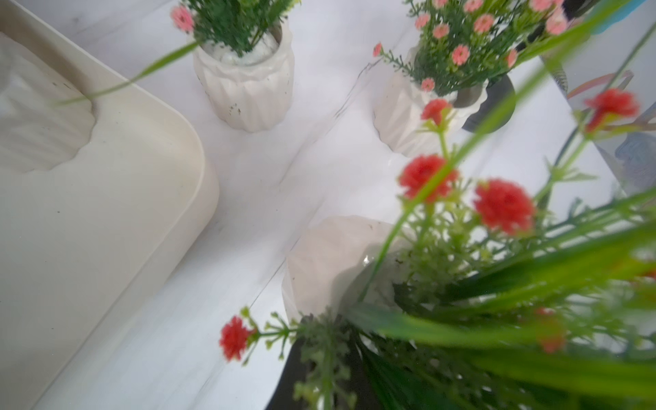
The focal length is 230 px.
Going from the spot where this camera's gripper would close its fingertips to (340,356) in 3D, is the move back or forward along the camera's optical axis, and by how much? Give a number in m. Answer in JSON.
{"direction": "back", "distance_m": 0.021}

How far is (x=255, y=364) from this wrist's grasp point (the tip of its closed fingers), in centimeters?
15.3

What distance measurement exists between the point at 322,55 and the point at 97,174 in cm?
27.0

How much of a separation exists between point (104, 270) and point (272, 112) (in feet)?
0.662

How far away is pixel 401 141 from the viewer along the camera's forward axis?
25.3cm

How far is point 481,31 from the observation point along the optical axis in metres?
0.140

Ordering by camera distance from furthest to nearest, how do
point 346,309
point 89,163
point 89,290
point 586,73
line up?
point 586,73
point 89,163
point 89,290
point 346,309

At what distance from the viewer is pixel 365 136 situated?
27.7 cm

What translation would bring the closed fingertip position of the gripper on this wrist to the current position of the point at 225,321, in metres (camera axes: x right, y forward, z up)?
(-0.090, 0.113, -0.053)

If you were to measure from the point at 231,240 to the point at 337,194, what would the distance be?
11.7 cm

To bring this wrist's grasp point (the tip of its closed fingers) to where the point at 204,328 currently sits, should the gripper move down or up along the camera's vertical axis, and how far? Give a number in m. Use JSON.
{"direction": "down", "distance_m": 0.056}

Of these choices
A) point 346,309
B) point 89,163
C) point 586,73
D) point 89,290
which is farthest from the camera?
point 586,73

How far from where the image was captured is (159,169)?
8.92 inches

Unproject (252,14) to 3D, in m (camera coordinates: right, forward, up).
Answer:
(-0.047, 0.150, 0.113)

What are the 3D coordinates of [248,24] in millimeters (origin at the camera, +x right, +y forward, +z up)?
(-51, 154, 110)

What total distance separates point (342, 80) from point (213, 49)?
16.2 centimetres

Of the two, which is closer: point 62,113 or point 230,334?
point 230,334

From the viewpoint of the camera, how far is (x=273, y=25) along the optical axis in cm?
18.3

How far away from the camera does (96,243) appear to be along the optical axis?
0.204 meters

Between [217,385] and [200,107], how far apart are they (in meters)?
0.253

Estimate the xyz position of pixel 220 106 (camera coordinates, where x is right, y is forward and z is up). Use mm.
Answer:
(-99, 218, 83)

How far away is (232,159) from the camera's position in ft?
0.798

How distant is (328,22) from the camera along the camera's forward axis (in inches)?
12.06

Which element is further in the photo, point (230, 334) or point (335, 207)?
point (335, 207)

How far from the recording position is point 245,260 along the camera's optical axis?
0.223 m

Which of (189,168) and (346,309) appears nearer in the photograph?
(346,309)

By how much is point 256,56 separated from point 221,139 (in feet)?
0.316
